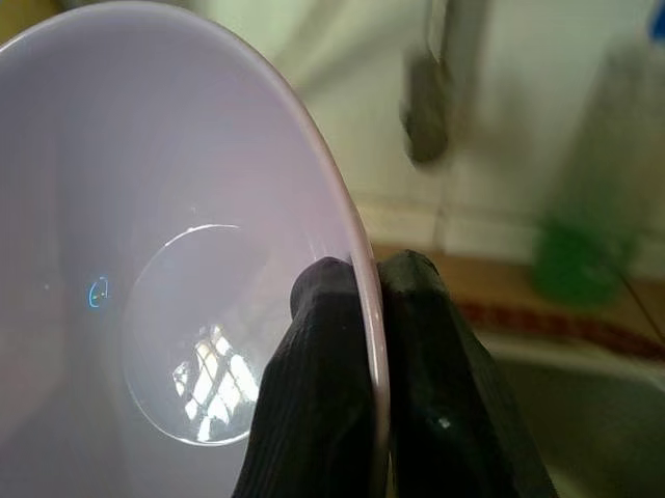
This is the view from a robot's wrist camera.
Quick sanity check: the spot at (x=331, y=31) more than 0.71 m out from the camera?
No
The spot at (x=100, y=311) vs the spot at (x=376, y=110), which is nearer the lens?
spot at (x=100, y=311)
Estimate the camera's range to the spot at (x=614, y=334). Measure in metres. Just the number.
0.289
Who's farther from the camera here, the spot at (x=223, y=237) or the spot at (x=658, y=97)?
spot at (x=658, y=97)
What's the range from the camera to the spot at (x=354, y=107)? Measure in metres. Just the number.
0.314
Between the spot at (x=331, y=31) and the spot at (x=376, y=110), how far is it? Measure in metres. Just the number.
0.063
